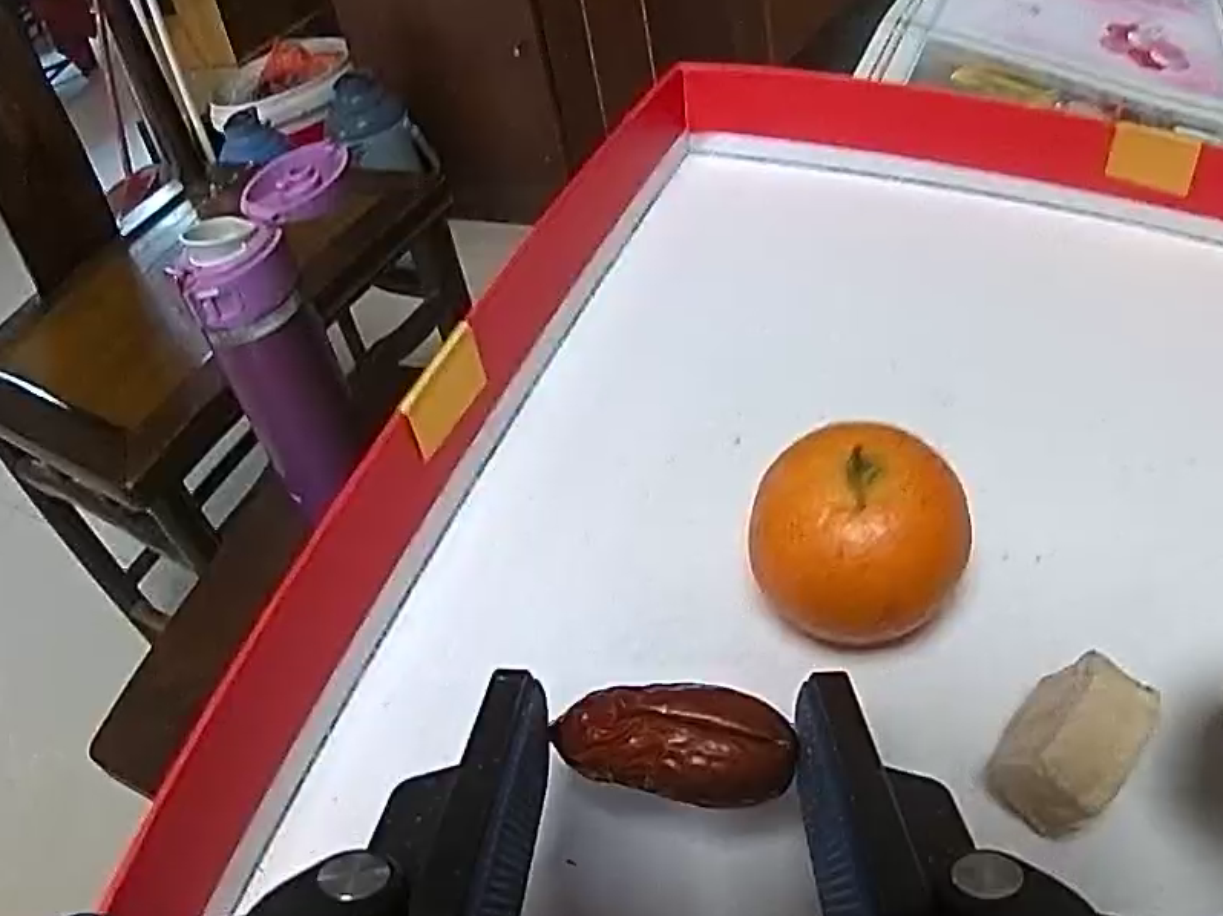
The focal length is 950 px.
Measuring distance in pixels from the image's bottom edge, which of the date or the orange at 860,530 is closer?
the date
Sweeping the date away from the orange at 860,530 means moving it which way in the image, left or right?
left
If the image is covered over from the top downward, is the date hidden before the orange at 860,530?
no
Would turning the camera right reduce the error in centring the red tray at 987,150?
yes
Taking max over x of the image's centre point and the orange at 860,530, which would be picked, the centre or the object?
the object
